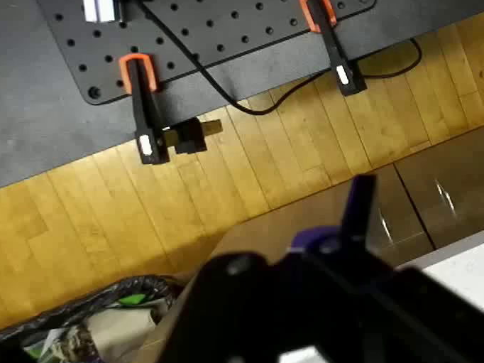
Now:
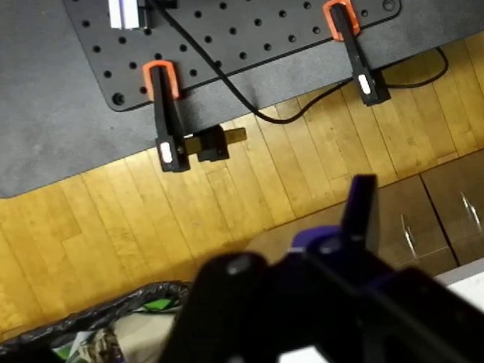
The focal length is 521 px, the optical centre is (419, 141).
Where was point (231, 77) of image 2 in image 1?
[209, 69]
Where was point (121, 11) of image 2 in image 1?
[96, 4]
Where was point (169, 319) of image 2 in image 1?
[145, 314]
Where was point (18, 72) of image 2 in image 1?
out of view
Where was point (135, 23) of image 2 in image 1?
[110, 16]
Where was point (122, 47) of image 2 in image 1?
[97, 41]
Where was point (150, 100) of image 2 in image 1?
[127, 93]
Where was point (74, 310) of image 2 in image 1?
[43, 308]
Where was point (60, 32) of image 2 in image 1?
[32, 26]
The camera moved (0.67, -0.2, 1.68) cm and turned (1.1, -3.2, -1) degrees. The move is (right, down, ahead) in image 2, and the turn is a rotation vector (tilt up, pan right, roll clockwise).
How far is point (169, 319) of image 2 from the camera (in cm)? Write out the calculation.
Same point in image 1: (145, 314)
Lens distortion: small
Corrected for the turn = (145, 314) rotated by (-1.1, 3.2, 1) degrees = (177, 316)
Shift in x = 177 - 169 = 8 px, too small to triangulate
Estimated depth ≈ 90.1 cm
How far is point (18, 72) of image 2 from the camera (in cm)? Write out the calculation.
Same point in image 1: out of view, so can't triangulate
Estimated depth ≈ 49.4 cm
